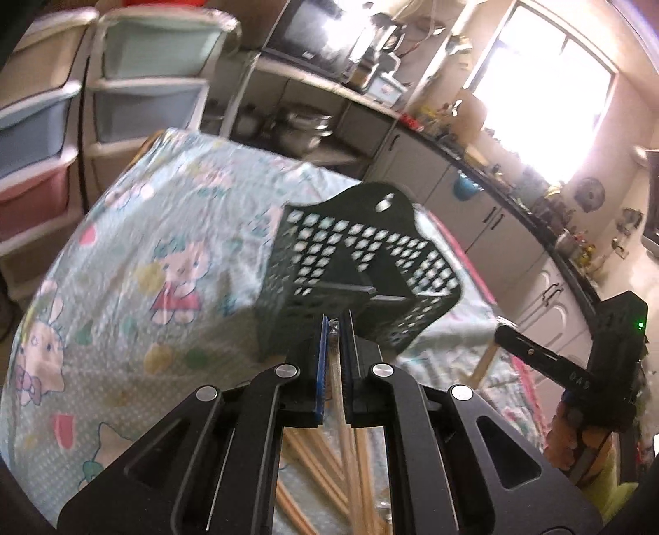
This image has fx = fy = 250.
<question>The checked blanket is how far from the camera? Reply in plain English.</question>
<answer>There isn't a checked blanket in this view.</answer>
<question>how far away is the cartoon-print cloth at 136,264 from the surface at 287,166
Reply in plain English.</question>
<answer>Close to 401 millimeters.</answer>
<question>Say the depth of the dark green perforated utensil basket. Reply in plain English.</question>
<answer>Approximately 208 millimeters.</answer>
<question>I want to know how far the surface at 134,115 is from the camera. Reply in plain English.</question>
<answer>The surface at 134,115 sits about 374 millimeters away.</answer>
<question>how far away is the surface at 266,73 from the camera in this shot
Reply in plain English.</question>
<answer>Looks like 880 millimeters.</answer>
